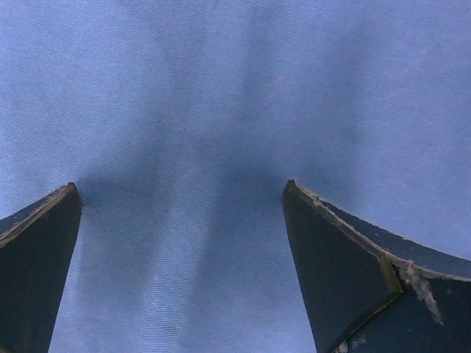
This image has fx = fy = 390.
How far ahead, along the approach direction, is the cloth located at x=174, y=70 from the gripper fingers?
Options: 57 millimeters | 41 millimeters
41 millimeters
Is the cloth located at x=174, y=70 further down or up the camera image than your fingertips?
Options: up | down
up
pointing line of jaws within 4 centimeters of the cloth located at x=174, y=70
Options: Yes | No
Yes
